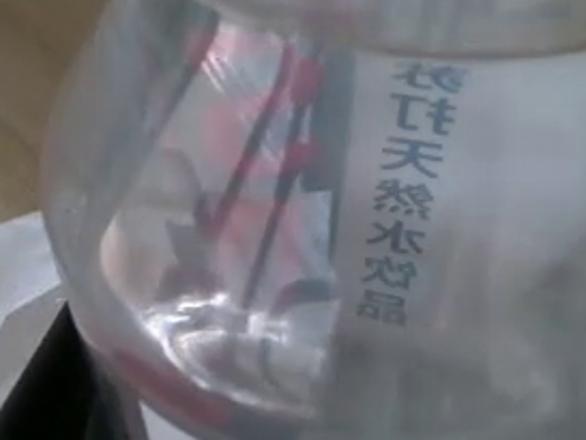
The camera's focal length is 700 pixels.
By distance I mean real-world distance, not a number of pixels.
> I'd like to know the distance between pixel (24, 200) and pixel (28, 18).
About 11.8 cm.
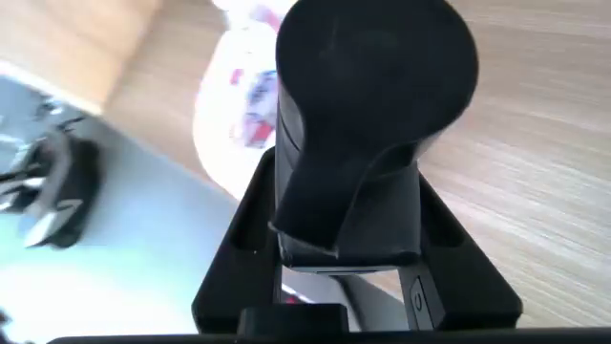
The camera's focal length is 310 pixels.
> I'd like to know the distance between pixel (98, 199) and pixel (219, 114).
About 165.1 cm.
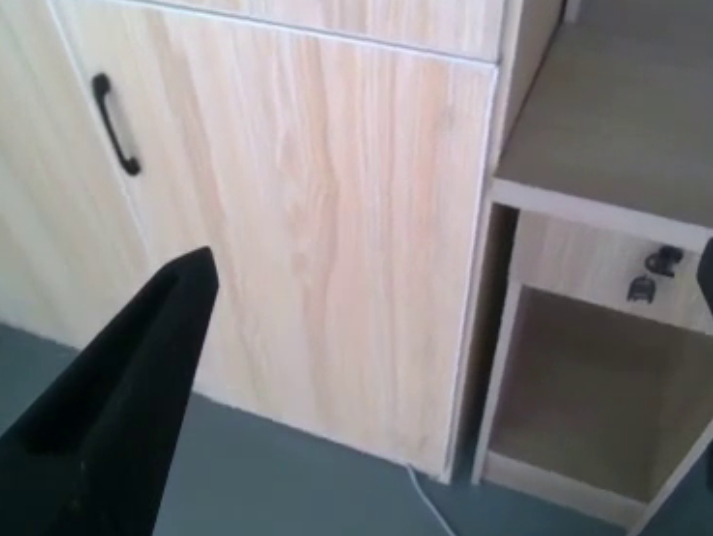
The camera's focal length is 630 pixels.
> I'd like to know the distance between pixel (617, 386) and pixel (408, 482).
About 41.0 cm.
